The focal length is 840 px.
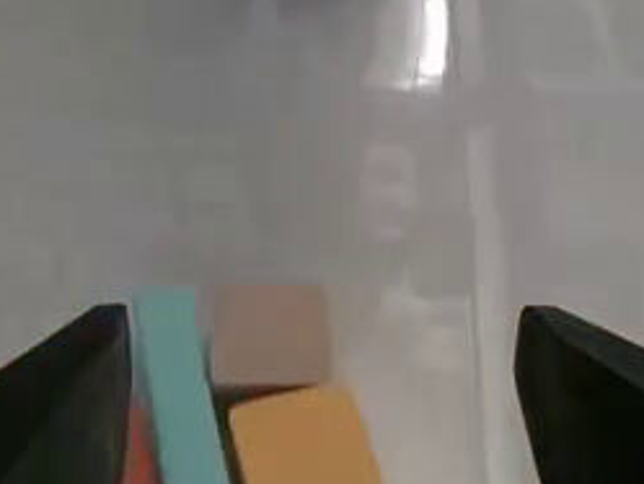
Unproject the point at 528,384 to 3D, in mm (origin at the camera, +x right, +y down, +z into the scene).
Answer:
(24, 17, 103)

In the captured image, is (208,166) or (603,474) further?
(208,166)

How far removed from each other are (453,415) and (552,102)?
0.13 meters

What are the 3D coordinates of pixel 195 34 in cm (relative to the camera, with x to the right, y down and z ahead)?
(-4.9, -7.9, 31.5)

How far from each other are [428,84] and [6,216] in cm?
15.5

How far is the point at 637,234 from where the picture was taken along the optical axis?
27.6cm

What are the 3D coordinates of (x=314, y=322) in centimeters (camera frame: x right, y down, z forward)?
(-0.3, 2.0, 21.4)

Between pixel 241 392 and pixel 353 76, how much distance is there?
0.14 m

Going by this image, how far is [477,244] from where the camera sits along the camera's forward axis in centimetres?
27.0

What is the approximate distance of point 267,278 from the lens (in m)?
0.26

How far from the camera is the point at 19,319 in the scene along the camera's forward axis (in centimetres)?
24.2

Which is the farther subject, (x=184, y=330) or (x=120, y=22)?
(x=120, y=22)

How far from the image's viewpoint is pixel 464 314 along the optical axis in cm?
25.5

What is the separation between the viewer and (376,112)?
0.978 feet

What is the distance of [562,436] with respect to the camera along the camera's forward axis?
0.10 m

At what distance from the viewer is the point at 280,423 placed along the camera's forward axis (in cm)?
19.7

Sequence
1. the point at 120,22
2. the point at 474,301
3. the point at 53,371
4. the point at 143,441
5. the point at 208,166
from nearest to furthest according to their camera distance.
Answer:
the point at 53,371 < the point at 143,441 < the point at 474,301 < the point at 208,166 < the point at 120,22

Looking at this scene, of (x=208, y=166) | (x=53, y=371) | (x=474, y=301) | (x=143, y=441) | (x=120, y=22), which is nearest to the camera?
(x=53, y=371)

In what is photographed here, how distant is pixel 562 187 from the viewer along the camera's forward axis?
285mm

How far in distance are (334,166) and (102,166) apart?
0.08 meters

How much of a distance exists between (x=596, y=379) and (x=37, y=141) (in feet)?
0.77

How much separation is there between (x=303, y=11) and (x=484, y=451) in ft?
0.59

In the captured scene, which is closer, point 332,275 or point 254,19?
point 332,275
